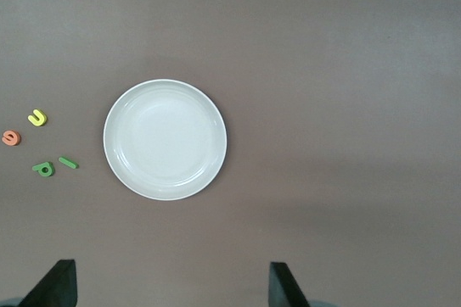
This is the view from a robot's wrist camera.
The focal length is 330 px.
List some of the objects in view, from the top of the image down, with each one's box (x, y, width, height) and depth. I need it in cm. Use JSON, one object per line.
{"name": "white plate", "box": [104, 79, 123, 121], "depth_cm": 54.9}
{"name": "orange letter", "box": [2, 131, 19, 15], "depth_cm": 55.4}

